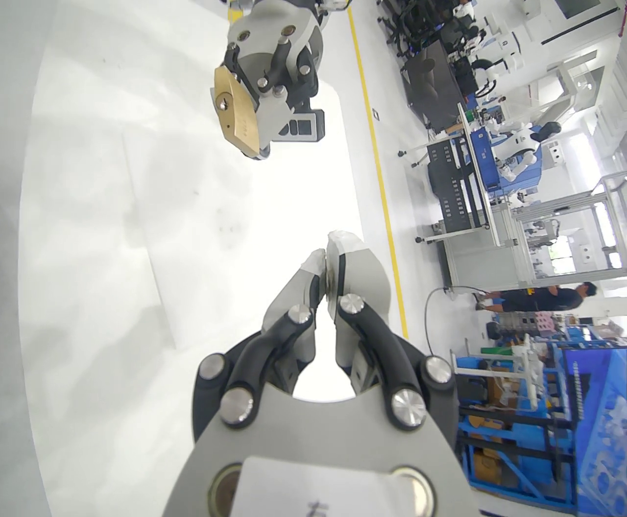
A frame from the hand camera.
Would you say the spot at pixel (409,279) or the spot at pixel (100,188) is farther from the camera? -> The spot at pixel (409,279)
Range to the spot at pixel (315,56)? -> 7.8 inches
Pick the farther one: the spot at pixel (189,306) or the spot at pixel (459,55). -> The spot at pixel (459,55)
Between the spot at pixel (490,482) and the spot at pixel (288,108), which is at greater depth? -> The spot at pixel (490,482)
